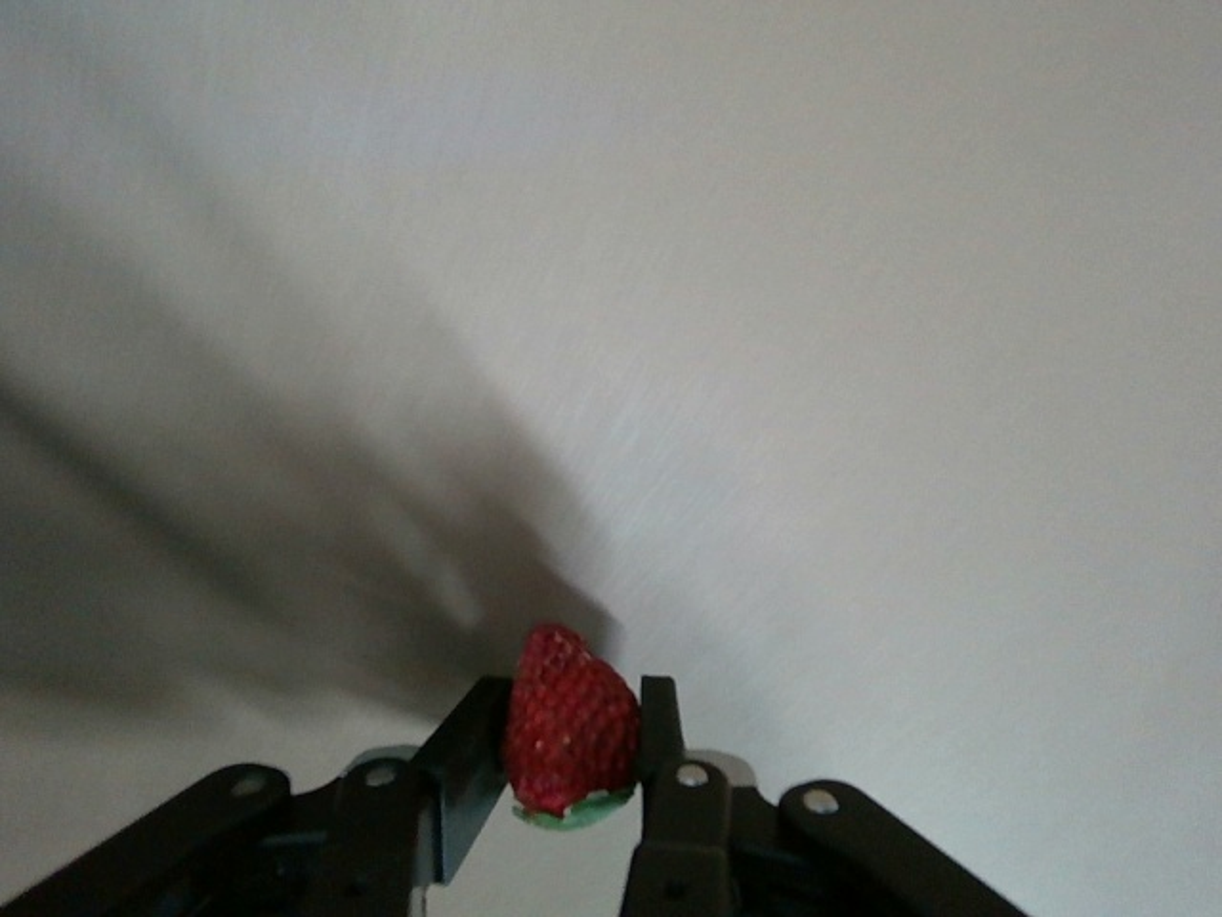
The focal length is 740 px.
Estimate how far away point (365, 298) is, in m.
0.125
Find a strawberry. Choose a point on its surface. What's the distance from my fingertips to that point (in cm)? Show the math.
Where the fingertips would meet: at (570, 746), depth ≈ 16.4 cm
Strawberry: at (569, 744), depth ≈ 13.1 cm
Ahead = object depth − fingertip depth = 13.1 − 16.4 = -3.3 cm
Right of the fingertips ≈ 0.2 cm
Down from the fingertips ≈ -1.3 cm
Straight-line distance = √(ahead² + right² + down²) = √((-3.3)² + 0.2² + (-1.3)²) = 3.6 cm
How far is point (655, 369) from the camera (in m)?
0.147
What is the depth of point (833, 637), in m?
0.183
